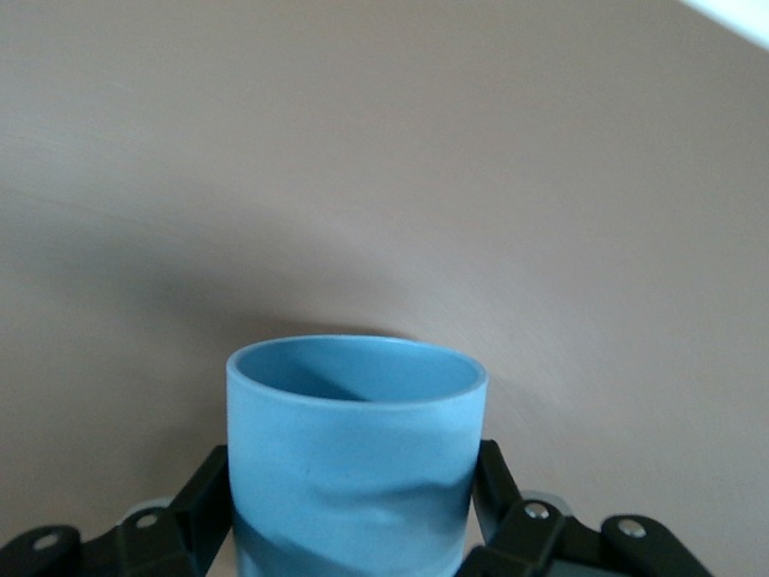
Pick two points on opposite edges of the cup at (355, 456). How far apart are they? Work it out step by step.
Real span: about 7.0 cm
Endpoints: (228, 456), (476, 456)
Span in pixels = 476 - 228 = 248 px
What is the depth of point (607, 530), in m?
0.103
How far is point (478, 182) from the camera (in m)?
0.214
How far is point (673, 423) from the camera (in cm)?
21.6
